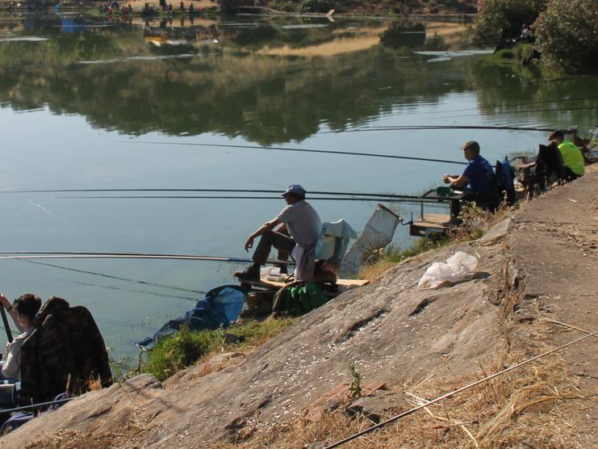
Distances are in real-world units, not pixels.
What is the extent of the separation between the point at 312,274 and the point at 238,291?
1.04m

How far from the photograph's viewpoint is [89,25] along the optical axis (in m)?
62.3

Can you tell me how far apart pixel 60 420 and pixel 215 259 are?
5475mm

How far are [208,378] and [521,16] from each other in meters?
34.9

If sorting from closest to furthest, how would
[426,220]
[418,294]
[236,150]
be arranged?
1. [418,294]
2. [426,220]
3. [236,150]

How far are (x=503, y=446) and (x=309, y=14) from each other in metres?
69.4

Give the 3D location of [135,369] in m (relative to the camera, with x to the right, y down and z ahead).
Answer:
(-1.58, 1.40, 8.26)

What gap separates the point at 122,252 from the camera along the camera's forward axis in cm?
1258

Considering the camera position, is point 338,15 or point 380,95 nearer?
point 380,95

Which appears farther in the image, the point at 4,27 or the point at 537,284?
the point at 4,27

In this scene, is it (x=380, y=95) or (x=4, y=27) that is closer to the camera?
(x=380, y=95)

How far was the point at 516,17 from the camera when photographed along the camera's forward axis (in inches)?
1513

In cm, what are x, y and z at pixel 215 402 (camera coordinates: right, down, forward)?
(-58, 121, 588)

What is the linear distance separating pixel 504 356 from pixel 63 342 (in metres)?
3.63

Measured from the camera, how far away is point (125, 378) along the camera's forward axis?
6.85m

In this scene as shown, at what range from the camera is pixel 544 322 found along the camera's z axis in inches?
205

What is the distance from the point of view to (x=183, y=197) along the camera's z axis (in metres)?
15.1

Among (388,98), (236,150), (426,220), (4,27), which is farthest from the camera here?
(4,27)

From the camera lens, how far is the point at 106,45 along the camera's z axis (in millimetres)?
46707

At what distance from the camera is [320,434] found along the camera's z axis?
4581mm

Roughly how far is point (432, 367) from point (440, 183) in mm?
10586

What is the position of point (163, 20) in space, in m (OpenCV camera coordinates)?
(-11.03, -16.58, 68.20)

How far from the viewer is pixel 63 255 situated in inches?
482
